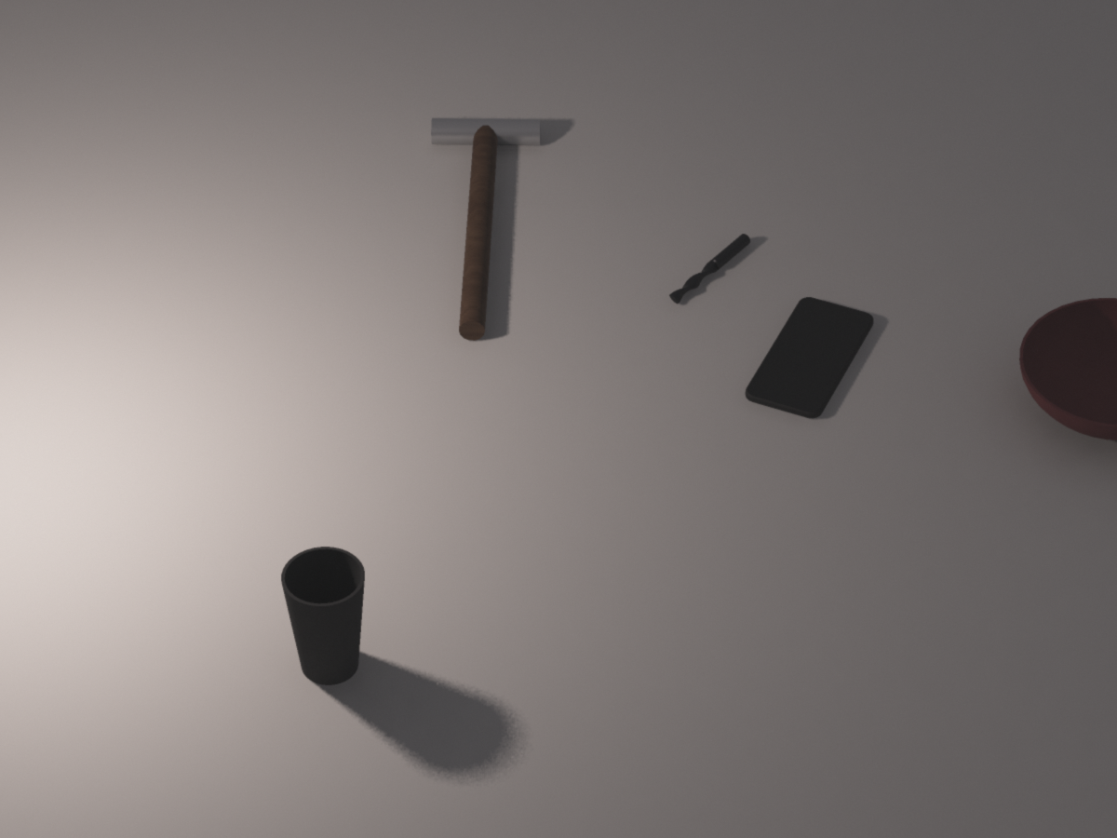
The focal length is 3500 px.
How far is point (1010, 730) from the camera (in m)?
2.97
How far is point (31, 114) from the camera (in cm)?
360.8
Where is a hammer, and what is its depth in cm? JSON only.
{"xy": [480, 201], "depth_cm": 345.6}
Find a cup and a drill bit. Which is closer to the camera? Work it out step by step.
Cup: pixel (325, 612), depth ≈ 293.7 cm
Drill bit: pixel (712, 266), depth ≈ 340.6 cm
Comparison: 293.7 < 340.6
Closer: cup
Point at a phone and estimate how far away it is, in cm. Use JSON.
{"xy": [809, 358], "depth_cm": 330.6}
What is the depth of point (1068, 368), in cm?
329.3
